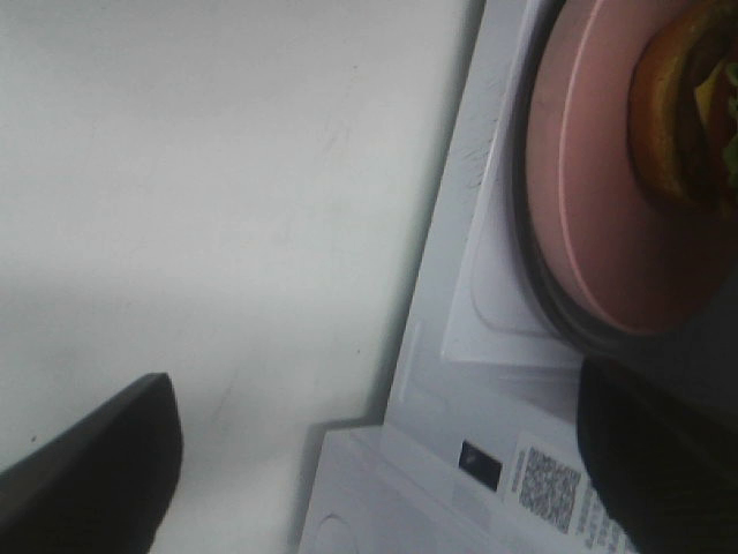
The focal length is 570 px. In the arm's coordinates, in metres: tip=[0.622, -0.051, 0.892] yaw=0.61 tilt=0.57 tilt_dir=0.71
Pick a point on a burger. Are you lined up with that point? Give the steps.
Burger: pixel (692, 104)
Going straight down, the gripper lands at: (174, 242)
Error right in the image ≈ 0.200 m
Error up in the image ≈ 0.054 m
Image right, in the arm's axes = (cos(yaw), sin(yaw)) = (cos(0.61), sin(0.61)) = (0.820, 0.573)
Image up, in the arm's axes = (-sin(yaw), cos(yaw)) = (-0.573, 0.820)
Move = error right × image right + error up × image up = 0.200 × (0.820, 0.573) + 0.054 × (-0.573, 0.820) = (0.133, 0.159) m
Target = tip + move = (0.622, -0.051) + (0.133, 0.159) = (0.755, 0.108) m
Distance to move = √(0.133² + 0.159²) = 0.207 m
Lined up (within 0.02 m)? 0.207 ≥ 0.02, so no
